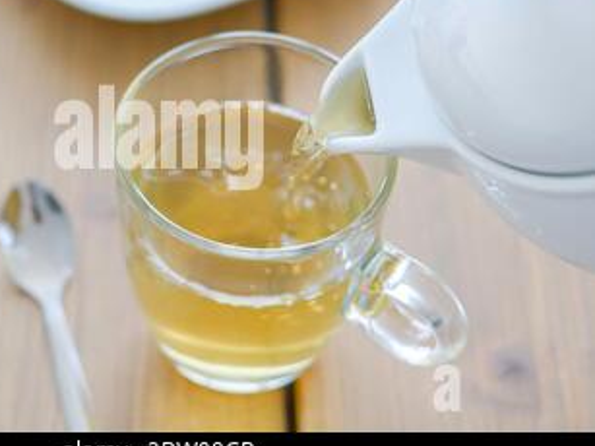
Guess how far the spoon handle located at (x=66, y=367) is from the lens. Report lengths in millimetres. Looks like 700 mm.
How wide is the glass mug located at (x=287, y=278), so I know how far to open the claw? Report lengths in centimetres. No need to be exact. I'd estimate 9 cm.
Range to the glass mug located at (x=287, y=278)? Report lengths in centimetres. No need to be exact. That's 63 cm.
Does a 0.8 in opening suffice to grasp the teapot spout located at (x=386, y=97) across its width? no
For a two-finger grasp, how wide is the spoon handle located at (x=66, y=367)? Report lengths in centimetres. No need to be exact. Around 1 cm across.
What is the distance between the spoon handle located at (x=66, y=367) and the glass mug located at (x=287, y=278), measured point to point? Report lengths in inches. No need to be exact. They're about 4 in apart.
